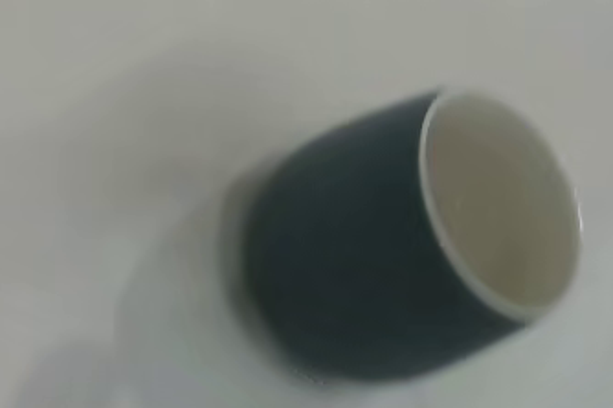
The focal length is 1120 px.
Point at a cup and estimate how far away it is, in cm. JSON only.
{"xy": [413, 238], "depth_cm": 33.5}
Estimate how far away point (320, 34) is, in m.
0.451
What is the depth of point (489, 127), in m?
0.367
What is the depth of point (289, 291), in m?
0.375
